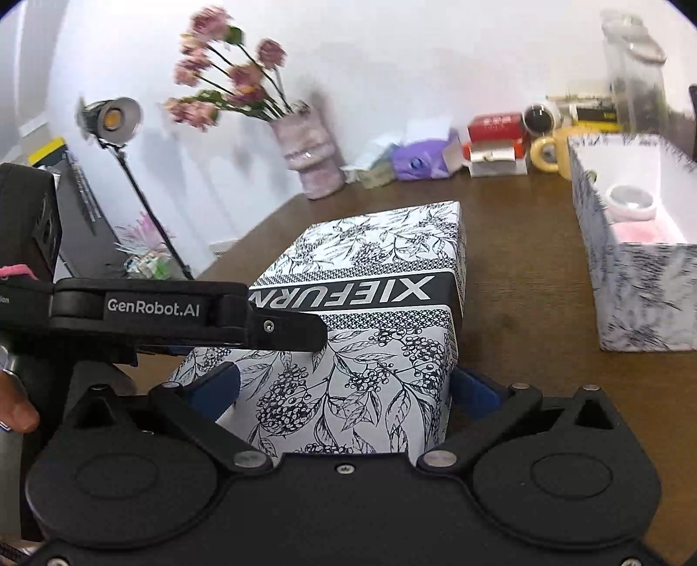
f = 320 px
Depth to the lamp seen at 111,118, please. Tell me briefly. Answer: It's about 0.88 metres away.
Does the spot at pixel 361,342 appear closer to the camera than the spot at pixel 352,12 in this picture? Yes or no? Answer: Yes.
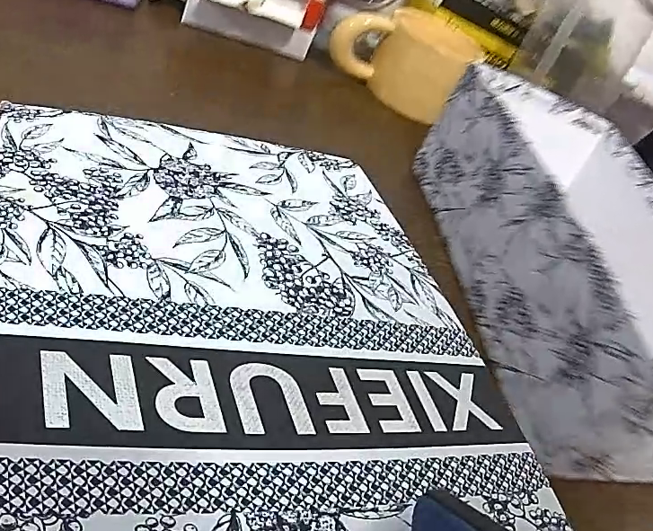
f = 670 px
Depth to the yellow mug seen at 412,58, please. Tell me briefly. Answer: It's about 0.59 metres away.
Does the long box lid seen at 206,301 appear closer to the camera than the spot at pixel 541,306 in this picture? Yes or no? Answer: Yes.
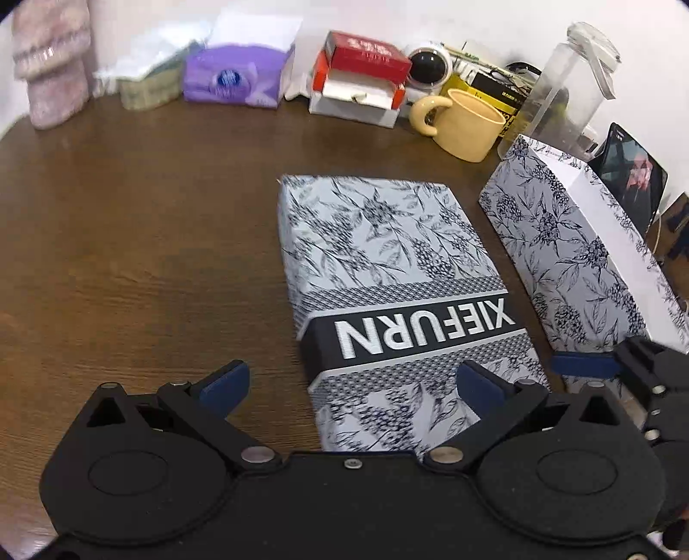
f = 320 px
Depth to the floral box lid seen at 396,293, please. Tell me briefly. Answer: It's about 0.21 metres away.
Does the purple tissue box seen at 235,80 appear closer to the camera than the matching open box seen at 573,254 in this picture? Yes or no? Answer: No.
